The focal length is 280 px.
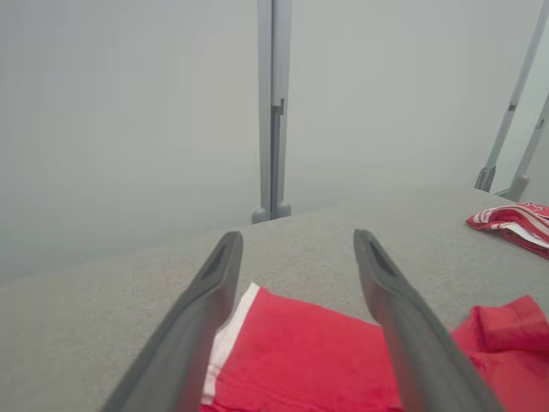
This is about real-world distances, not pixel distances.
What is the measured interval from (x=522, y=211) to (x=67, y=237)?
77.2cm

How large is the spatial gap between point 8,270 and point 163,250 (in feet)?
1.264

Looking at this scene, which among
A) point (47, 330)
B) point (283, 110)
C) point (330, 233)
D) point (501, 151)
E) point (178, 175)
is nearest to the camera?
point (47, 330)

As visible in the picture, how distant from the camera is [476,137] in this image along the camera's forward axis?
106.5cm

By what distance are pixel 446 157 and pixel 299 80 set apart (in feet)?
2.352

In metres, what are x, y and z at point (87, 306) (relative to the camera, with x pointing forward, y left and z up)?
(0.274, 0.176, -0.095)

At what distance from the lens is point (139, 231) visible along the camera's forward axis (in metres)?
0.618

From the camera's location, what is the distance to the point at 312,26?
2.014 feet

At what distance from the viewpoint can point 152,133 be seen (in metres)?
0.559

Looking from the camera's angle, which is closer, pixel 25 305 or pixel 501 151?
pixel 25 305

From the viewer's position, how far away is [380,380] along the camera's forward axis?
0.179 m

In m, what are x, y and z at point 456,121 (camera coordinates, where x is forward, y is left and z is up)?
(0.961, -0.659, 0.311)

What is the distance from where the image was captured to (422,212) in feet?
1.557

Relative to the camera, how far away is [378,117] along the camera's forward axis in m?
0.796

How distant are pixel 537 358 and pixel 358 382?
13.0 centimetres

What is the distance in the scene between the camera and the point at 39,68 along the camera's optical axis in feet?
1.474

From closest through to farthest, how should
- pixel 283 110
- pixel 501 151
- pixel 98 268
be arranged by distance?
pixel 98 268 → pixel 283 110 → pixel 501 151

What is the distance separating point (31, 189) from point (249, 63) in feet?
1.487

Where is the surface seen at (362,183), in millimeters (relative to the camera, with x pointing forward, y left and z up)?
(885, -285, 71)

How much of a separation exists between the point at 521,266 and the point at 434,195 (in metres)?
0.248

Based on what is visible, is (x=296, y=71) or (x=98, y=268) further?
(x=296, y=71)

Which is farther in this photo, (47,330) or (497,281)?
(497,281)

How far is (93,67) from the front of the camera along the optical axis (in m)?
0.479
